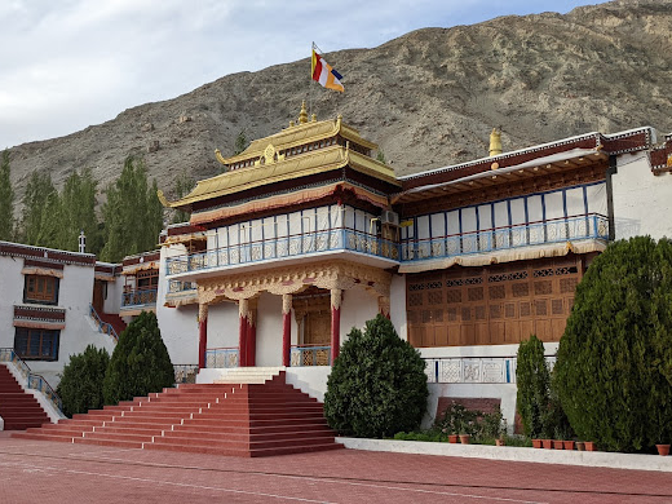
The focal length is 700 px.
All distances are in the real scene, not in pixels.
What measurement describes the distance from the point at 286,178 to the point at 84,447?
10.5m

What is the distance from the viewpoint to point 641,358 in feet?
44.2

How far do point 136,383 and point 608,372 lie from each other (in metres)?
15.0

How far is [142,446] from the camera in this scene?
1797 cm

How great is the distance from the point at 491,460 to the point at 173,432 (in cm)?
808

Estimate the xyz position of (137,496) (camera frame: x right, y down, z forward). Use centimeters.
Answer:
(-276, 341, 967)

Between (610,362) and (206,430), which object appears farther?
(206,430)

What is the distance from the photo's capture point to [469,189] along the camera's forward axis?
73.7 ft

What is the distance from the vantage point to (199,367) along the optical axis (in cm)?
2559

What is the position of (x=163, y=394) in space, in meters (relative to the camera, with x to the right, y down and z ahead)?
(-5.45, 4.51, 22.02)

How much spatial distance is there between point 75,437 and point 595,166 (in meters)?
16.7

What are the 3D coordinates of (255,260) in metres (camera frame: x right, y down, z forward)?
(-2.74, 0.28, 23.72)

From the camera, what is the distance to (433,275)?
75.4ft

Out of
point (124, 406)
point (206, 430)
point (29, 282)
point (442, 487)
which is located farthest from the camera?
point (29, 282)

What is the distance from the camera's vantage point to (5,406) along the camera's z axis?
24293 millimetres

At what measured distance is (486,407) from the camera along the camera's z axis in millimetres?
18073

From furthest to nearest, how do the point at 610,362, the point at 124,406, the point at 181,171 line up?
the point at 181,171 > the point at 124,406 > the point at 610,362

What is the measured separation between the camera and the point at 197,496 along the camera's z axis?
9736 mm

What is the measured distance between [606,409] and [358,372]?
6.48 meters

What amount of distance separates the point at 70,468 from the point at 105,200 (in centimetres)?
5832

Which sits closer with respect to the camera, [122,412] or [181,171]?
[122,412]

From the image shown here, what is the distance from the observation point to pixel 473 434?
679 inches

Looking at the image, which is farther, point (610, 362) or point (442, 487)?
point (610, 362)
